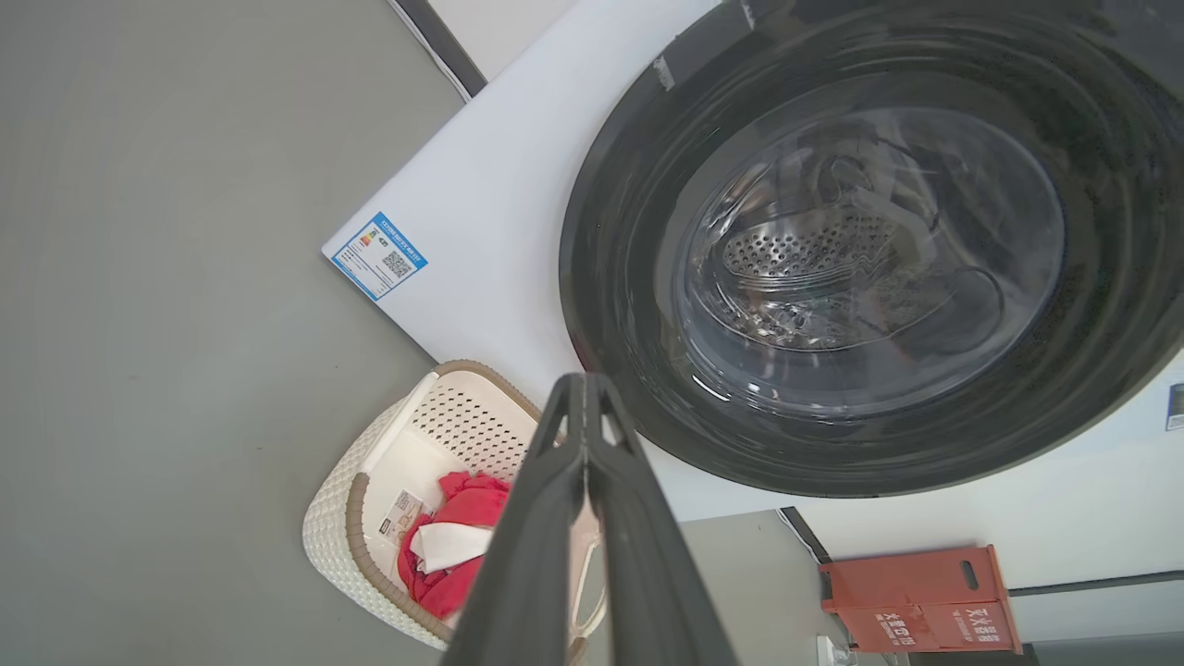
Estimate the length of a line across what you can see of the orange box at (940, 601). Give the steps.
True span ≈ 45.4 cm
Endpoints: (823, 606), (1008, 599)
Span in the image = √((1008 − 823)² + (606 − 599)²) = 185 px
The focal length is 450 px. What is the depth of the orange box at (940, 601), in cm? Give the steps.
Depth = focal length × true span / span in the image = 450 × 45.4 / 185 = 110.4 cm
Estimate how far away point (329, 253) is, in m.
0.507
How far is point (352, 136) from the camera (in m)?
0.640
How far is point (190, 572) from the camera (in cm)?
34.6
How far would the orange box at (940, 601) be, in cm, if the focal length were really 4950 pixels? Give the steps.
Depth = focal length × true span / span in the image = 4950 × 45.4 / 185 = 1214.8 cm
